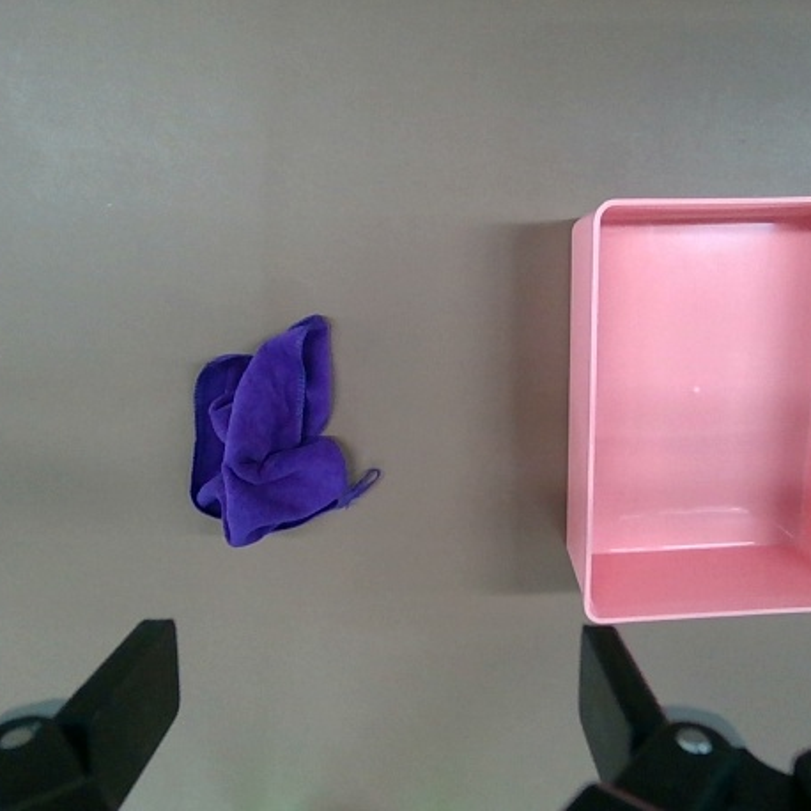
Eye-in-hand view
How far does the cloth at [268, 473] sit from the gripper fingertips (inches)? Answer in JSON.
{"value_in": 15.7}

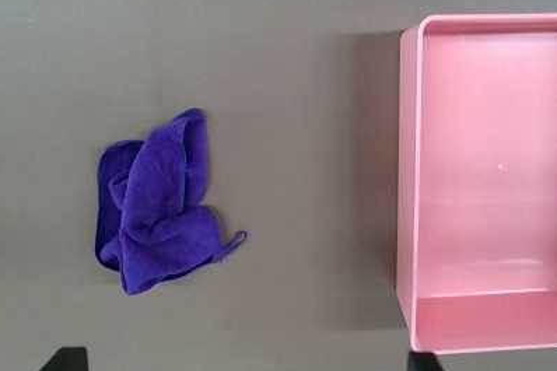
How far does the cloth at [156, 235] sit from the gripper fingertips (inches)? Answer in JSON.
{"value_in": 15.4}

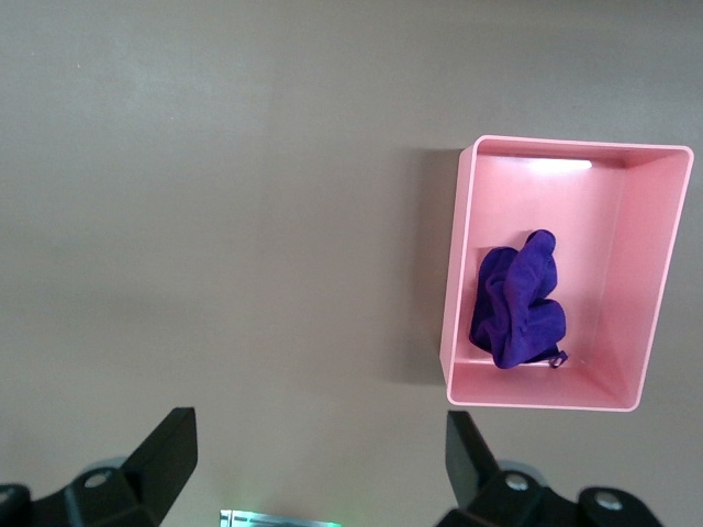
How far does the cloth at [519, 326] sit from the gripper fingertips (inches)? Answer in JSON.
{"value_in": 16.5}

